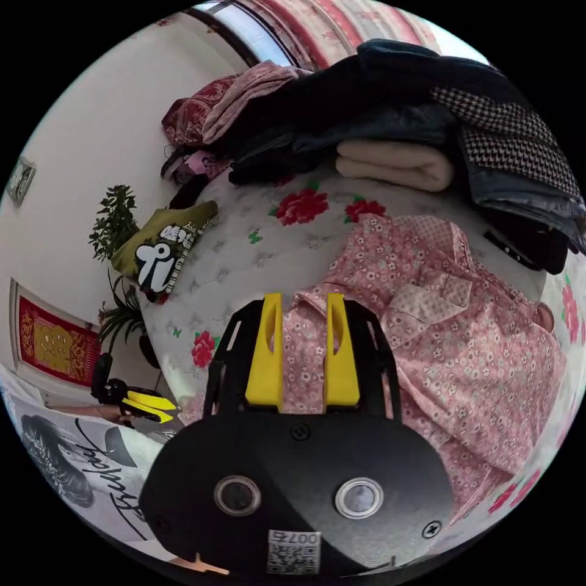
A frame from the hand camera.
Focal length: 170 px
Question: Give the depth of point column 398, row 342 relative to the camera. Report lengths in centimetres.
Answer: 17.9

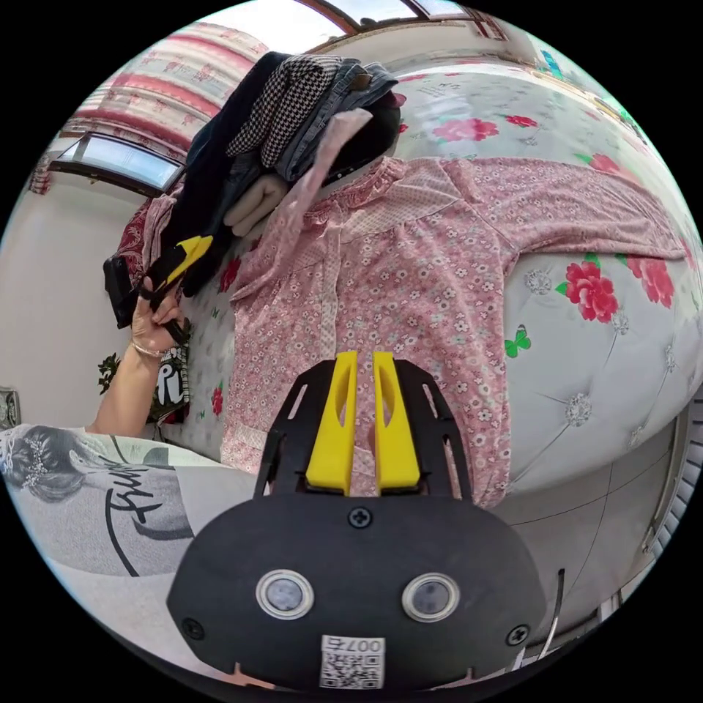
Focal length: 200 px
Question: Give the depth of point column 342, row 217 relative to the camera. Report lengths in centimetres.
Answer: 30.8

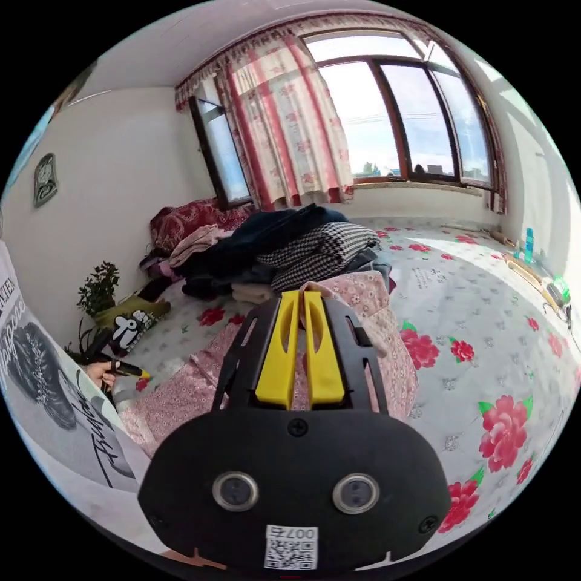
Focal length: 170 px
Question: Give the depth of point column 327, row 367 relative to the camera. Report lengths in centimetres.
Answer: 6.8

